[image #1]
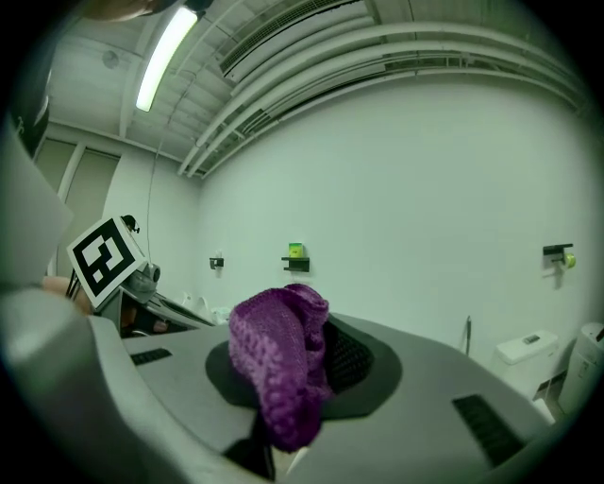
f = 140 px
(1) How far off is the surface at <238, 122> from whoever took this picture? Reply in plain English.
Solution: Approximately 1201 mm.
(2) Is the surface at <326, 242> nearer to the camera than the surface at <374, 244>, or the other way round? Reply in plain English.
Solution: The surface at <374, 244>, I think.
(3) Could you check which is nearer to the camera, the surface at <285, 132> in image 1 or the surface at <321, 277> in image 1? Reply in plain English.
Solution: The surface at <321, 277> in image 1 is the nearer one.
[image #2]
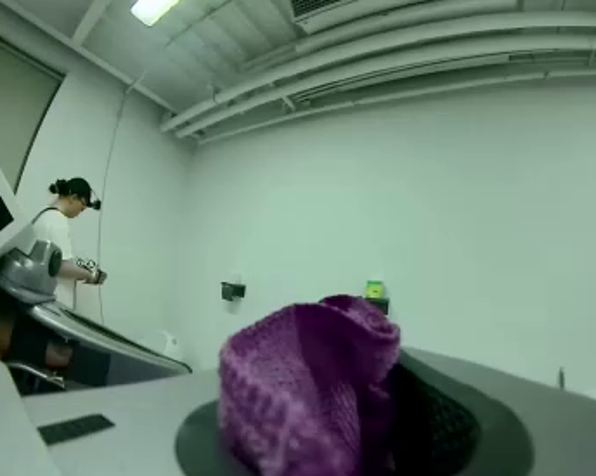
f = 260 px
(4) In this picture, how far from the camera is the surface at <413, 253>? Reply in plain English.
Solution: 1436 mm.
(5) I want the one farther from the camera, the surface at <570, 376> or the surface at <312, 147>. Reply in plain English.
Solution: The surface at <312, 147>.
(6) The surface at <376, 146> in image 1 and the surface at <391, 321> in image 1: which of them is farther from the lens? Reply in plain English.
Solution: That would be the surface at <376, 146> in image 1.
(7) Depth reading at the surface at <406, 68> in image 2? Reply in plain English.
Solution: 1493 mm.
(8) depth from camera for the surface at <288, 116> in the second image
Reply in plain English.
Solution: I'd estimate 2126 mm.
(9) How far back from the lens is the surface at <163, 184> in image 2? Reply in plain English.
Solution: I'd say 2703 mm.
